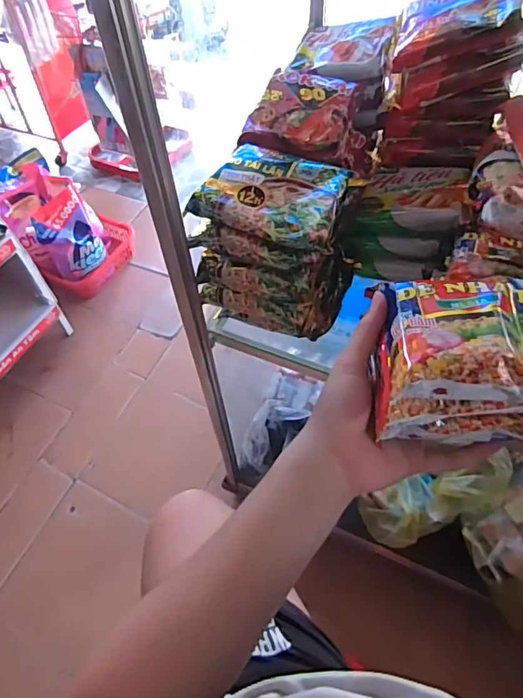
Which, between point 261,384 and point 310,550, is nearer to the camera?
point 310,550

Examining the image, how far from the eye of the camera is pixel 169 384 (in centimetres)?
142.3

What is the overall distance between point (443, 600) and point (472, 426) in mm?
842

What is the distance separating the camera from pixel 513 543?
37.79 inches

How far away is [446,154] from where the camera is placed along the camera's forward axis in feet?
2.179

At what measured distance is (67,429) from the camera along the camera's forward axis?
4.565 ft

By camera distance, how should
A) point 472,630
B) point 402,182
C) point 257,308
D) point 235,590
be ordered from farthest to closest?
point 472,630, point 402,182, point 257,308, point 235,590

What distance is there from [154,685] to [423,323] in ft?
1.026

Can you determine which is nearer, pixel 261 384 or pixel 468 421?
pixel 468 421

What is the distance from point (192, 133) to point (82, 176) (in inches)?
24.12

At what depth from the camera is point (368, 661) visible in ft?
3.319

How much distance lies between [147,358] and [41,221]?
0.558 m

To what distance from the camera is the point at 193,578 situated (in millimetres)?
387

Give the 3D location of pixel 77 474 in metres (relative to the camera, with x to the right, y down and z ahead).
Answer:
(-0.480, 0.308, 1.305)

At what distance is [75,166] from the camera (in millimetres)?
2144

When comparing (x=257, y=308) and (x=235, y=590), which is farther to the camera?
(x=257, y=308)

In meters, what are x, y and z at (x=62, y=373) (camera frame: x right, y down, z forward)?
(-0.612, 0.058, 1.496)

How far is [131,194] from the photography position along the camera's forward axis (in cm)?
227.1

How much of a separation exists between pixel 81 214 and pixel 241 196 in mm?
1169

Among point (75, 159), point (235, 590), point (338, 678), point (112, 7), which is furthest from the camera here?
point (75, 159)

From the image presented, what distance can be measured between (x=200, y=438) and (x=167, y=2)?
5.731 ft

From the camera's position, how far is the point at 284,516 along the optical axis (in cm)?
38.5

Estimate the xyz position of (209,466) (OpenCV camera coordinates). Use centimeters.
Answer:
(-13.6, 28.5, 129.5)
